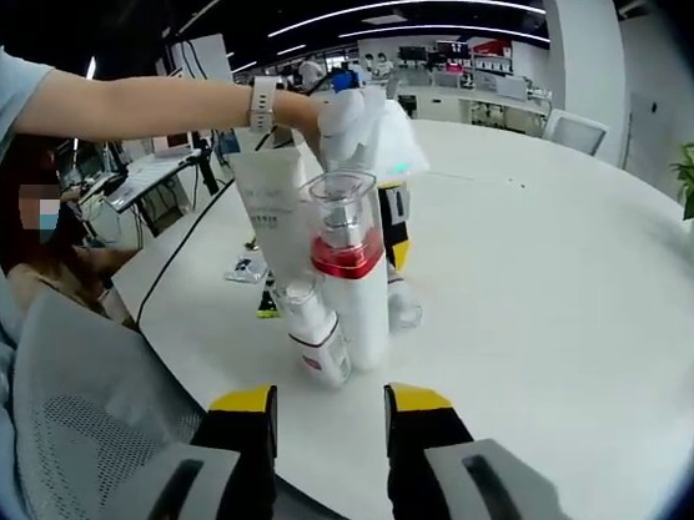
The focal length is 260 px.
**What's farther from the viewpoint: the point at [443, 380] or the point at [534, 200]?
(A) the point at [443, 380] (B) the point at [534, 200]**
(B) the point at [534, 200]

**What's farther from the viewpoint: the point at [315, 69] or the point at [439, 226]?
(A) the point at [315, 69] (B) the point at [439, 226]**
(A) the point at [315, 69]

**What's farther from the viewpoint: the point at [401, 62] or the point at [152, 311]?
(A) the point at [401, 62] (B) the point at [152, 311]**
(A) the point at [401, 62]

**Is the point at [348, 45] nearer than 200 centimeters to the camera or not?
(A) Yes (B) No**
(B) No

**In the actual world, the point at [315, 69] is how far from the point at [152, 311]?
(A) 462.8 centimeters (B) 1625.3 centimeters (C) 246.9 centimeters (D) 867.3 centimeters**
(A) 462.8 centimeters

